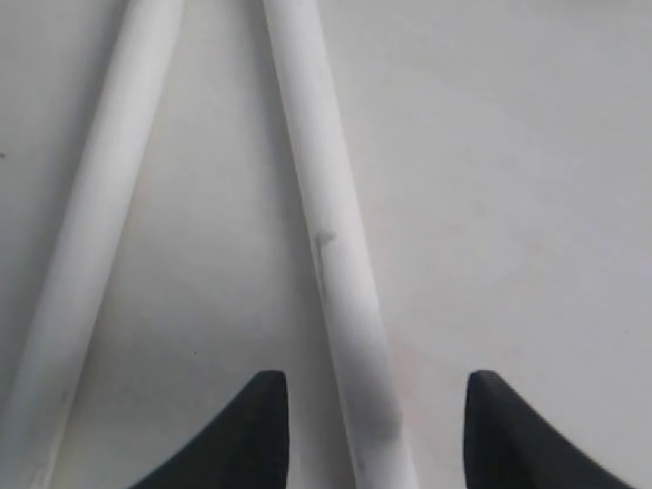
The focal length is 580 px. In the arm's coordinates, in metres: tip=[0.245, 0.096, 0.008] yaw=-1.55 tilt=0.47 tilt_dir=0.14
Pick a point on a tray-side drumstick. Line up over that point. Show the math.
Tray-side drumstick: pixel (341, 288)
Spot straight below the gripper: (383, 398)
Error right in the image ≈ -0.011 m
Error up in the image ≈ 0.028 m
Image right, in the arm's axes = (cos(yaw), sin(yaw)) = (cos(-1.55), sin(-1.55)) = (0.021, -1.000)
Image up, in the arm's axes = (-sin(yaw), cos(yaw)) = (1.000, 0.021)
Move = error right · image right + error up · image up = -0.011 · (0.021, -1.000) + 0.028 · (1.000, 0.021) = (0.028, 0.012) m
Target = tip + move = (0.245, 0.096) + (0.028, 0.012) = (0.273, 0.108) m
Distance to move = √(0.028² + 0.012²) = 0.030 m
Lined up before the move (within 0.02 m)? 0.030 ≥ 0.02, so no
